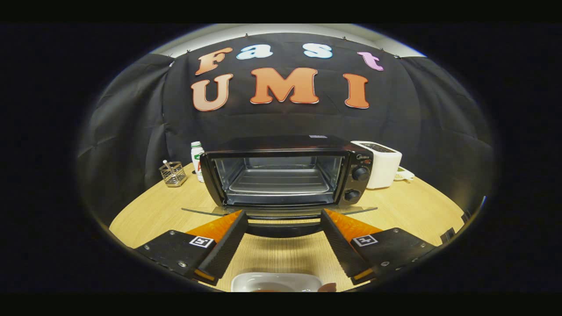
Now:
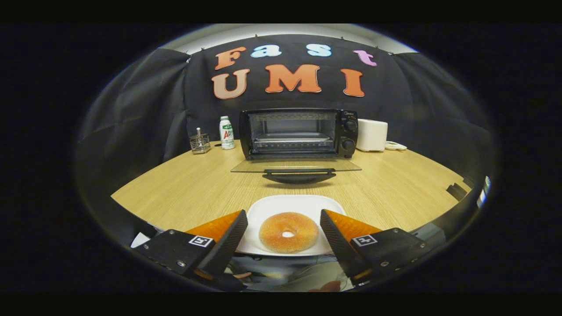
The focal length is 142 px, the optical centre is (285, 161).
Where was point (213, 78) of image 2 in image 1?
[193, 85]
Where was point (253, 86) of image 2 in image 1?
[237, 95]
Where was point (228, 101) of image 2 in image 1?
[209, 114]
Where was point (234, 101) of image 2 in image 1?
[215, 113]
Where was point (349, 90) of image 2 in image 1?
[352, 101]
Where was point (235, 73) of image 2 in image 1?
[216, 79]
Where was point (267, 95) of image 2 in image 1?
[252, 106]
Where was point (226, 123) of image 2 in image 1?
[198, 151]
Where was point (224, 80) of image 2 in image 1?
[204, 87]
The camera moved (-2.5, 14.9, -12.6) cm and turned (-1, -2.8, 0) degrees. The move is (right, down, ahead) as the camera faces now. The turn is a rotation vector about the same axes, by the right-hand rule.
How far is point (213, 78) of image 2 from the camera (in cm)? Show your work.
In image 1: (193, 85)
Lens distortion: too large to triangulate
Depth by eye: about 81.8 cm
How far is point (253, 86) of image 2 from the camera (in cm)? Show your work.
In image 1: (237, 95)
Lens distortion: too large to triangulate
Depth by eye: about 84.8 cm
